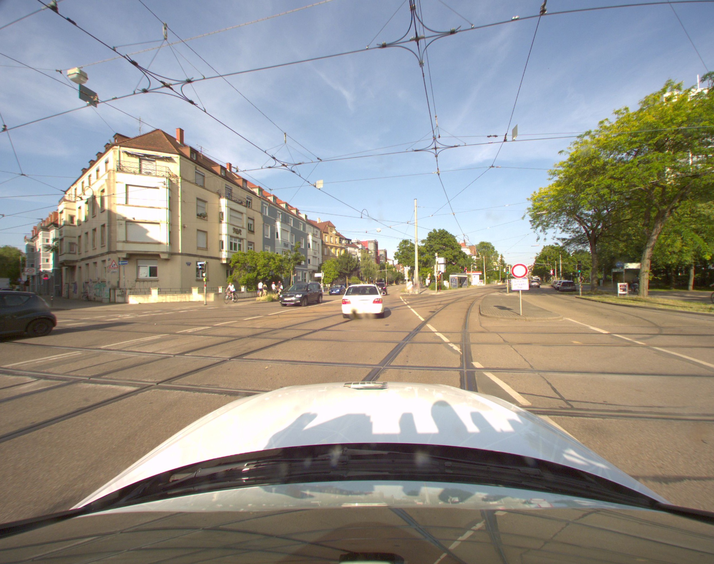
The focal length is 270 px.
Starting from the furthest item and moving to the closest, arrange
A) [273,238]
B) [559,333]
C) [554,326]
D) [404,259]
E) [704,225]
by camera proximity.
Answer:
1. [404,259]
2. [273,238]
3. [704,225]
4. [554,326]
5. [559,333]

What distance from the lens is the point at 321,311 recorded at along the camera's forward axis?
1496 cm

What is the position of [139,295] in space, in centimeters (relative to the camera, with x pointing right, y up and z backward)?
(-2084, -135, -2499)

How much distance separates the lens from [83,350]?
256 inches

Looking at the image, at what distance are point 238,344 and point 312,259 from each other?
50.5 m

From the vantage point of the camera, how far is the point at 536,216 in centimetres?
3148

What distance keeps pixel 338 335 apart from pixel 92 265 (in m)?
34.1

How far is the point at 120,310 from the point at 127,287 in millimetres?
9317

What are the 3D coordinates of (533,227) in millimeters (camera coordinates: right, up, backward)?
(21639, 6547, -33629)

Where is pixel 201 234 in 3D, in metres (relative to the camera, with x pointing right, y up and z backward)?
(-17.50, 4.92, -29.12)

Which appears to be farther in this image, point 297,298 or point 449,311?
point 297,298

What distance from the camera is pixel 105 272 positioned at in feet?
86.2

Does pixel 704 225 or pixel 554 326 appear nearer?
pixel 554 326

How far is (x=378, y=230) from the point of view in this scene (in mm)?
32662

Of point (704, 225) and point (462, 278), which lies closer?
point (704, 225)

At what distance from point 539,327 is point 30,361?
13.1m

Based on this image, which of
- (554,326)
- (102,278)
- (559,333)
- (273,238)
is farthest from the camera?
(273,238)

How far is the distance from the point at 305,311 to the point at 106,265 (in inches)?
902

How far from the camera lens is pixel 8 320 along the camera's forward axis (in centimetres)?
765

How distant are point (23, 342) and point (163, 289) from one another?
20.6 meters

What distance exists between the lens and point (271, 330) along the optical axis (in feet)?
29.0

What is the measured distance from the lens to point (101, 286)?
2579 centimetres

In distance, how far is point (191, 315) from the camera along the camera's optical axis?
45.0 feet
